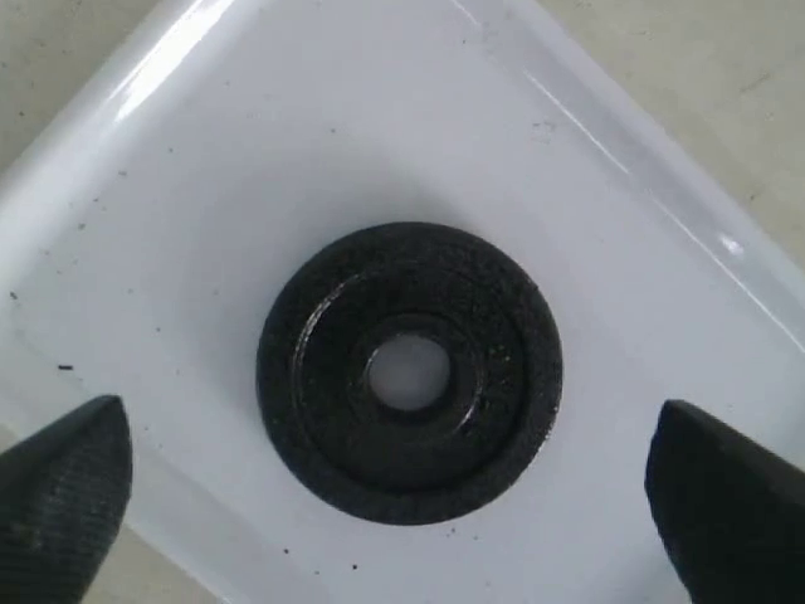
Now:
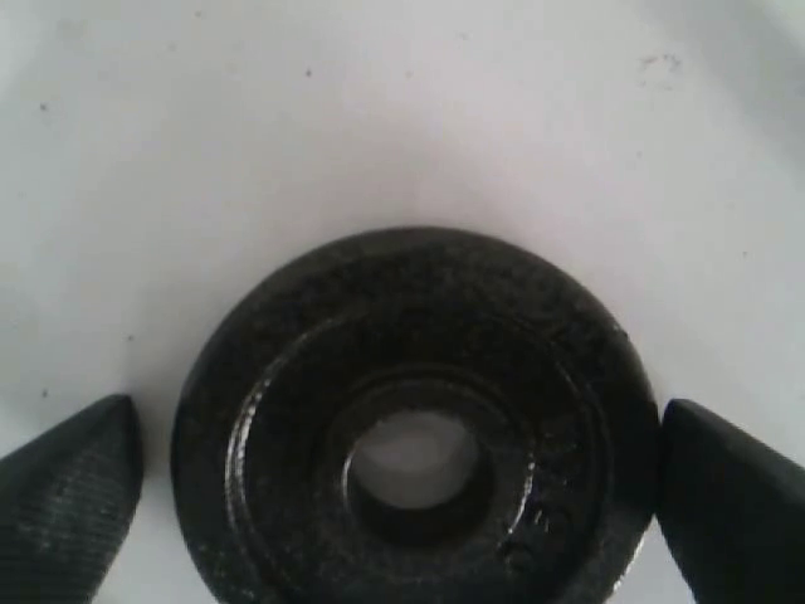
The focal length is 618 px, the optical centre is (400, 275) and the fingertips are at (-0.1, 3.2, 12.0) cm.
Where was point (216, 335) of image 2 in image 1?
[288, 285]
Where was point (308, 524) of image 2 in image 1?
[341, 409]
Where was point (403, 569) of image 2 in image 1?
[402, 436]
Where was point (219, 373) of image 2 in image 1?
[290, 308]
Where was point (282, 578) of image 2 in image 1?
[324, 446]
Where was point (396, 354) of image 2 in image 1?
[397, 297]
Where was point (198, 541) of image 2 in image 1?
[272, 417]
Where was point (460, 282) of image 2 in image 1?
[436, 251]
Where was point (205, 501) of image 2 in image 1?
[278, 389]
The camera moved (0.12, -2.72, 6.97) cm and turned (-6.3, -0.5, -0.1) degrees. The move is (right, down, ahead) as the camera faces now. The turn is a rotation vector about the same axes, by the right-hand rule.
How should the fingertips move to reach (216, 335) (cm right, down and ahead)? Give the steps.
In image 1: (288, 285)
Lens distortion: small
Corrected for the turn = (288, 285) rotated by (6.3, 0.5, 0.1) degrees = (293, 217)
Parallax in y = 217 − 335 = -118 px
Pixels from centre = 217 − 275 = -58 px
Depth = (focal length × move down − pixels from centre × move ahead) / parallax = (618 × (-2.72) − (-58) × 6.97) / (-118) = (-1680.96 − (-404.26)) / (-118) = -1276.7 / (-118) = 10.8 cm
Right of the camera = (x − centre x) × depth / focal length = (216 − 400) × 10.8 / 618 = -3.2 cm
Down from the camera = (y − centre y) × depth / focal length = (335 − 275) × 10.8 / 618 = 1.0 cm
From the fingertips = (right, down, depth) − fingertips = (-3.2, 1.0, 10.8) − (-0.1, 3.2, 12.0) = (-3.1, -2.2, -1.2) cm
Is that point where the fingertips would close? no
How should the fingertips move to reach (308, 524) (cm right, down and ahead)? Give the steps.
In image 1: (341, 409)
Lens distortion: small
Corrected for the turn = (341, 409) rotated by (6.3, 0.5, 0.1) degrees = (347, 339)
Parallax in y = 339 − 524 = -185 px
Pixels from centre = 339 − 275 = 64 px
Depth = (focal length × move down − pixels from centre × move ahead) / parallax = (618 × (-2.72) − 64 × 6.97) / (-185) = (-1680.96 − 446.08) / (-185) = -2127.04 / (-185) = 11.5 cm
Right of the camera = (x − centre x) × depth / focal length = (308 − 400) × 11.5 / 618 = -1.7 cm
Down from the camera = (y − centre y) × depth / focal length = (524 − 275) × 11.5 / 618 = 4.6 cm
From the fingertips = (right, down, depth) − fingertips = (-1.7, 4.6, 11.5) − (-0.1, 3.2, 12.0) = (-1.6, 1.4, -0.5) cm
Is that point where the fingertips would close? maybe
